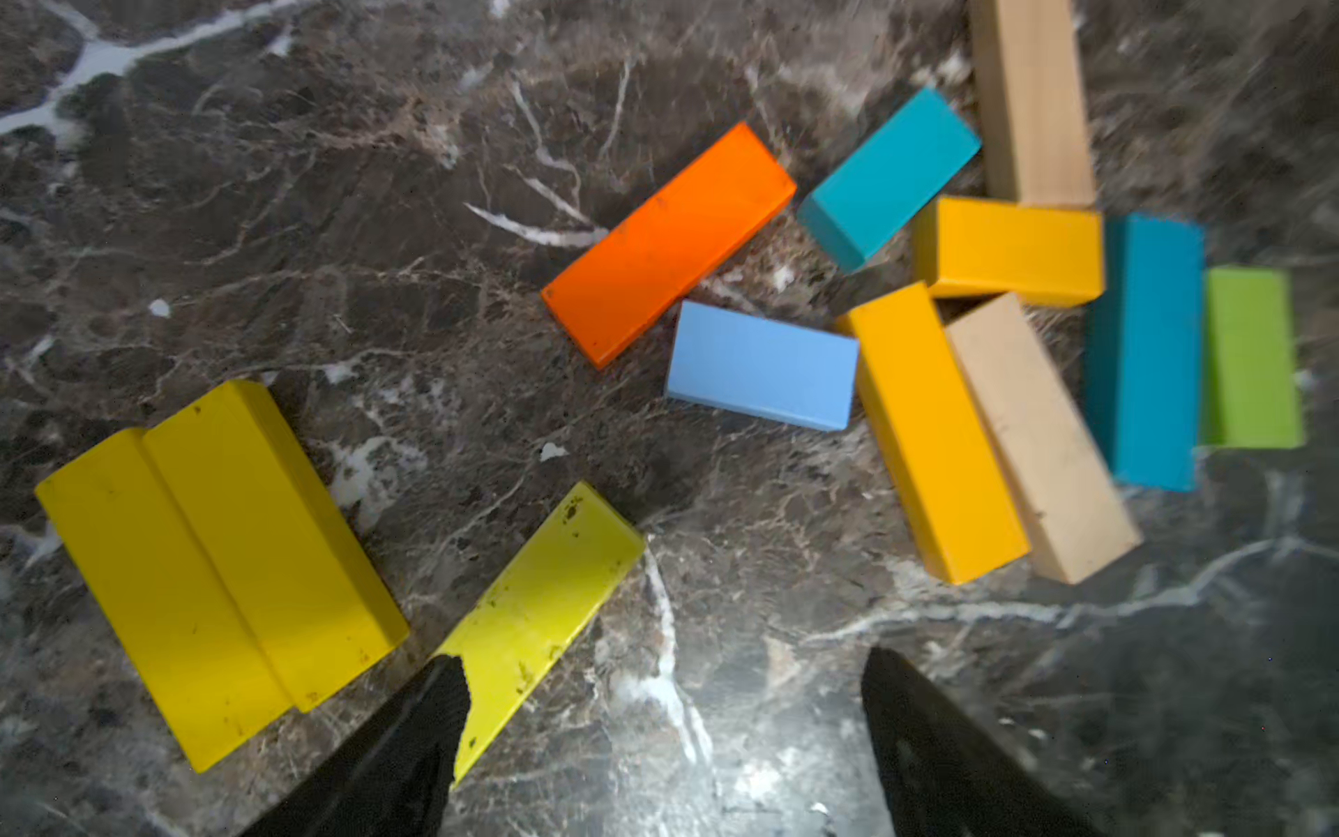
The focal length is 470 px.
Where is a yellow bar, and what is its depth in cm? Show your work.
Location: (527, 617)
Opposite edges: (480, 599), (556, 660)
Size in pixels = √((556 − 480)² + (660 − 599)²) = 97 px
Actual size ≈ 2.8 cm
Depth = focal length × actual size / size in pixels = 470 × 2.8 / 97 = 13.6 cm
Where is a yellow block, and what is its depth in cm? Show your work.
Location: (927, 428)
Opposite edges: (883, 455), (978, 418)
Size in pixels = √((978 − 883)² + (455 − 418)²) = 102 px
Actual size ≈ 3.2 cm
Depth = focal length × actual size / size in pixels = 470 × 3.2 / 102 = 14.7 cm
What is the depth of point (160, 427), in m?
0.137
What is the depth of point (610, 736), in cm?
15.2
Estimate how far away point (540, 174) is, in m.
0.168
